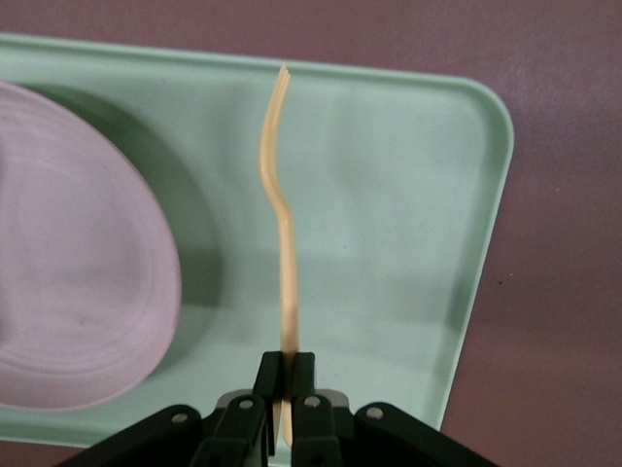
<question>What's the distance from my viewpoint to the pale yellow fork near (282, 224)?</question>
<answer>170 millimeters.</answer>
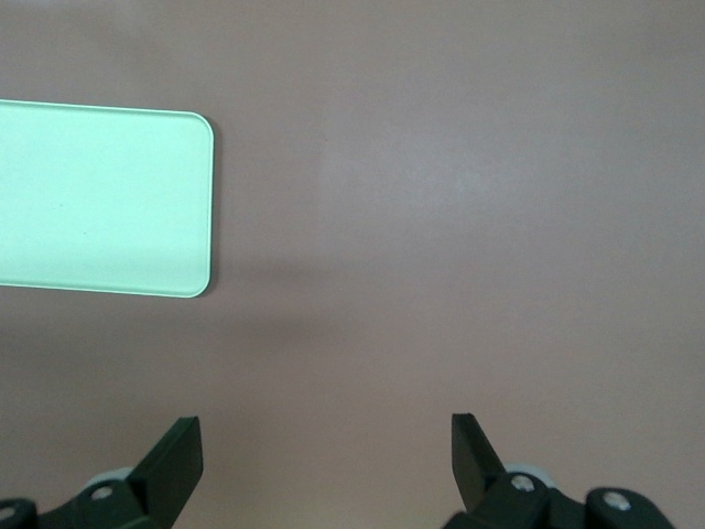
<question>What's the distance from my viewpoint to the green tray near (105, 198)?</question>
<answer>618 millimeters.</answer>
